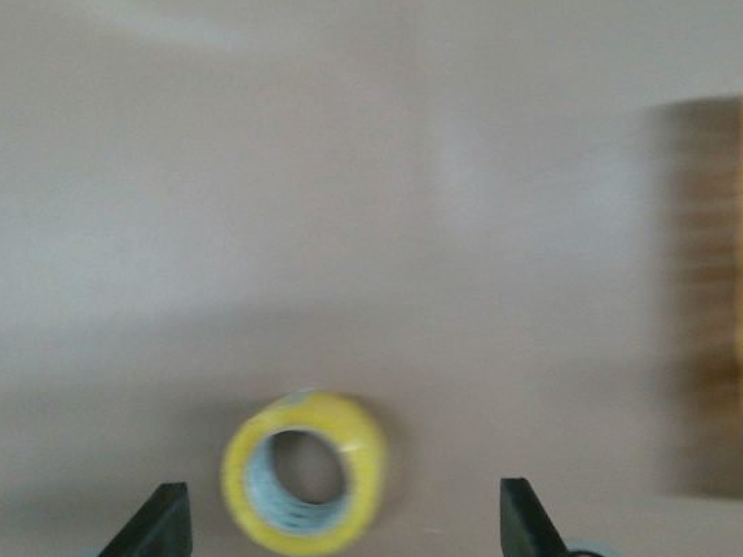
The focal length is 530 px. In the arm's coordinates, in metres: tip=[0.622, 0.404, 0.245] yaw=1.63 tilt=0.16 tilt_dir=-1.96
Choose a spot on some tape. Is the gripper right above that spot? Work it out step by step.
Tape: pixel (307, 473)
Spot straight below the gripper: (413, 356)
Error right in the image ≈ -0.084 m
Error up in the image ≈ -0.094 m
Image right, in the arm's axes = (cos(yaw), sin(yaw)) = (cos(1.63), sin(1.63)) = (-0.059, 0.998)
Image up, in the arm's axes = (-sin(yaw), cos(yaw)) = (-0.998, -0.059)
Move = error right × image right + error up × image up = -0.084 × (-0.059, 0.998) + (-0.094) × (-0.998, -0.059) = (0.099, -0.078) m
Goal = tip + move = (0.622, 0.404) + (0.099, -0.078) = (0.721, 0.326) m
Distance to move = √(0.099² + (-0.078)²) = 0.126 m
Lined up (within 0.02 m)? 0.126 ≥ 0.02, so no
